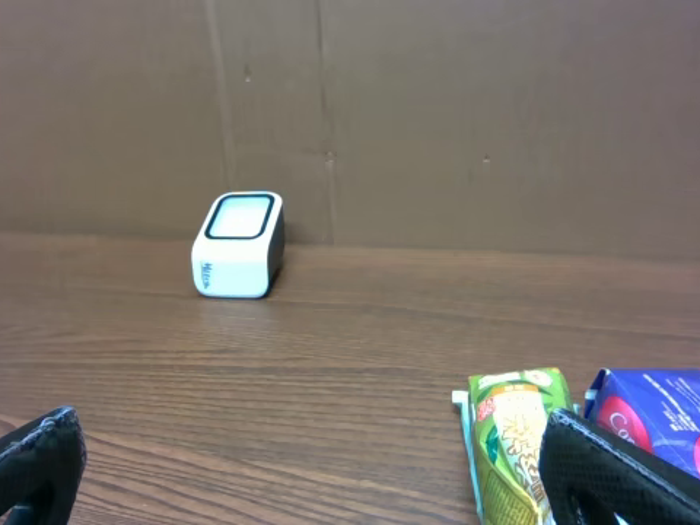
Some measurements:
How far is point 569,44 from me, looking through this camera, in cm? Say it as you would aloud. Fifty-two centimetres
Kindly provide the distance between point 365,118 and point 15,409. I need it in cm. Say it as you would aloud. Forty-eight centimetres
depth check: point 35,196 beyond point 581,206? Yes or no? Yes
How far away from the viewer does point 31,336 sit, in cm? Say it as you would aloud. Forty-seven centimetres
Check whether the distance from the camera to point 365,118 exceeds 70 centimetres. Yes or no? No
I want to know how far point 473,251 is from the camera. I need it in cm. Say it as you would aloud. Sixty-two centimetres
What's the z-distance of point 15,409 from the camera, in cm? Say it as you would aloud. Thirty-seven centimetres
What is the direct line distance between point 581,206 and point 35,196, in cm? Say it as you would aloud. Eighty-three centimetres
